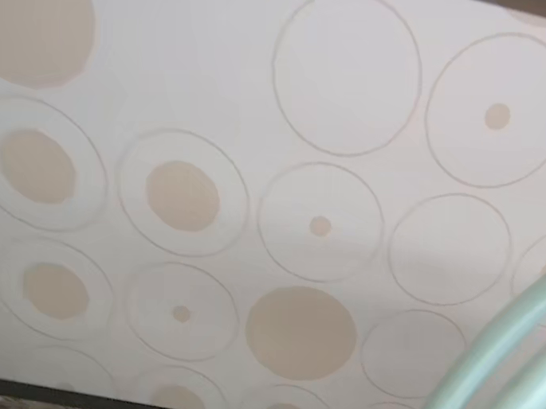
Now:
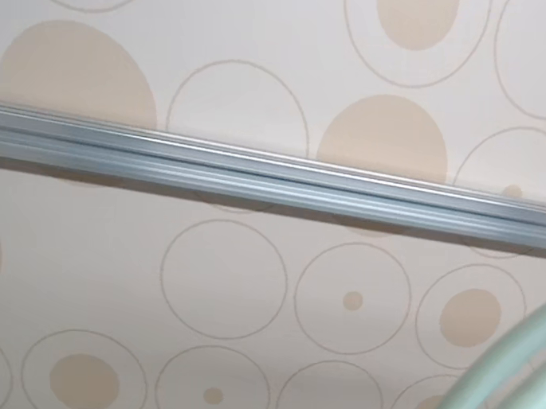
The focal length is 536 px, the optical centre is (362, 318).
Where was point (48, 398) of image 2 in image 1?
[144, 210]
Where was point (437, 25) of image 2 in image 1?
out of view
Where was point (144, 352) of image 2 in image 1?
[248, 165]
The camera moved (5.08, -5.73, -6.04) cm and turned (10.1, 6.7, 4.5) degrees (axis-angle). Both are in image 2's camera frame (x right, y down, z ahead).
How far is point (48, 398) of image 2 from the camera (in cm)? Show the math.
Match in image 1: (144, 210)
Lens distortion: small, but non-square pixels can throw off triangulation
Estimated depth ≈ 47.9 cm
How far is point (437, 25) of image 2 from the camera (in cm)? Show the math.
Match in image 1: out of view, so can't triangulate
Estimated depth ≈ 38.1 cm
